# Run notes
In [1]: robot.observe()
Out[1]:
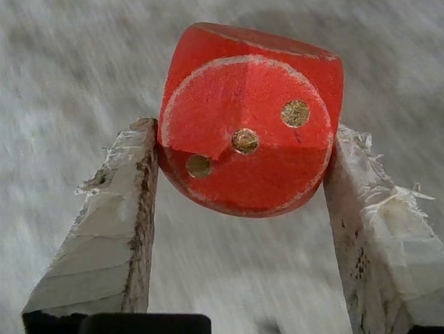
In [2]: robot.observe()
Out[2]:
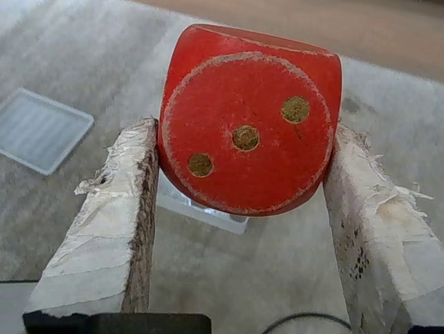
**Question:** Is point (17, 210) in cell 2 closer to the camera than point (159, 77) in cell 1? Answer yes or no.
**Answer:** No.

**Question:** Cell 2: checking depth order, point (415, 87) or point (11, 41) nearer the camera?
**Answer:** point (415, 87)

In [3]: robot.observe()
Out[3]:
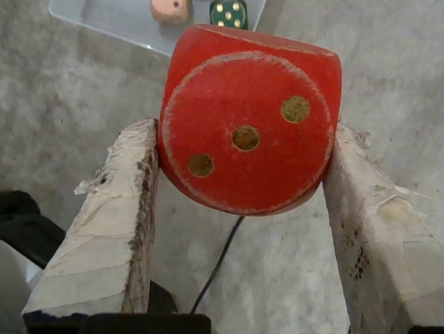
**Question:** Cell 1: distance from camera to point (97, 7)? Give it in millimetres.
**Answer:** 145

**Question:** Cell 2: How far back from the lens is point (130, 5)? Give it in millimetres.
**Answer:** 1183

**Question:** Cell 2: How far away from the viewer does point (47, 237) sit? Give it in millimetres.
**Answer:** 775

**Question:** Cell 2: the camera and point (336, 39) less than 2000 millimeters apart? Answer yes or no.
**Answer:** Yes.

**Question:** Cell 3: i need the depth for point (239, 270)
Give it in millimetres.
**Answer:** 590

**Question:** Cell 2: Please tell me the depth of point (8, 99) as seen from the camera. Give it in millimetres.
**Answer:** 984

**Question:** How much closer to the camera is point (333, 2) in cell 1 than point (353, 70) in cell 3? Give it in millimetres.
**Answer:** 416

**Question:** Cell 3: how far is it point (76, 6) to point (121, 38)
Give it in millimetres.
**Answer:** 84

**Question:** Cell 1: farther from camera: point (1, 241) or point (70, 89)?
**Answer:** point (1, 241)

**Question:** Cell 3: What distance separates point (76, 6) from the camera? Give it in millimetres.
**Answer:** 545

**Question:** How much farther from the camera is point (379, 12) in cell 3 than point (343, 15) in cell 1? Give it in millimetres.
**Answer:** 404

